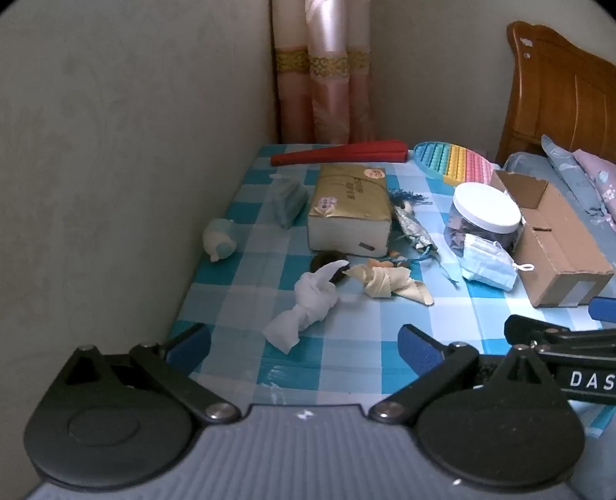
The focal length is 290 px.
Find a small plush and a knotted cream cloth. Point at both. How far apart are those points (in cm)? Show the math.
Small plush: pixel (219, 235), depth ≈ 32.4 cm
Knotted cream cloth: pixel (381, 282), depth ≈ 28.7 cm
Offset in the image plane ≈ 18.6 cm
Depth offset = 32.4 − 28.7 = 3.7 cm
Total distance = √(offset in the image plane² + depth offset²) = √(18.6² + 3.7²) = 19.0 cm
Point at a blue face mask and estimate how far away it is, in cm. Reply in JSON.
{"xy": [484, 262], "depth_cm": 28.3}
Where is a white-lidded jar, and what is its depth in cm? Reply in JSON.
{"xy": [484, 212], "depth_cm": 29.1}
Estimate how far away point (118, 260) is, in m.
0.197
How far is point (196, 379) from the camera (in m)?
0.234
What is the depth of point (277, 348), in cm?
25.9
